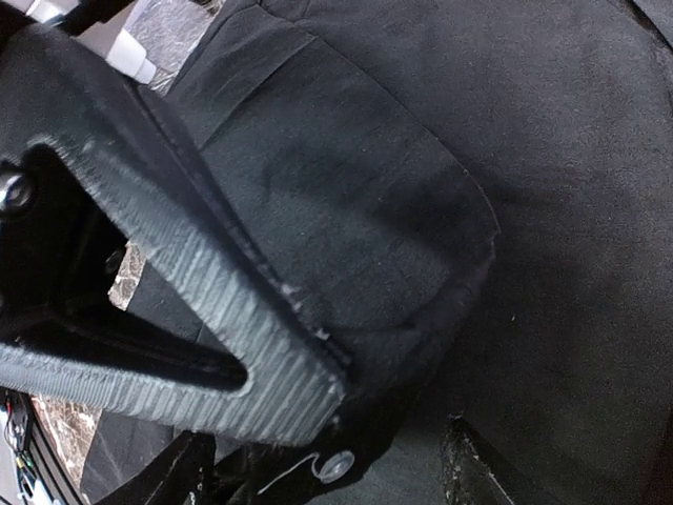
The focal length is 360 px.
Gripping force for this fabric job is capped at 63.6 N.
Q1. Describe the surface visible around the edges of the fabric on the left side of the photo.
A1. It is a brown and grey surface with a marble-like pattern and pale veins.

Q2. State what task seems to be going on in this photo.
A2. A robot seems to be handling a piece of dark cloth, possibly a garment.

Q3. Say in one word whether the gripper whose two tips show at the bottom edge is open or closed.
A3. Open

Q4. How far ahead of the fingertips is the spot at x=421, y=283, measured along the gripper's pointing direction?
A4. 8 centimetres

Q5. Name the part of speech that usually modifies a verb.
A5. An adverb usually modifies a verb.

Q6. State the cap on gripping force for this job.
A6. The gripping force is capped at 63.6 N.

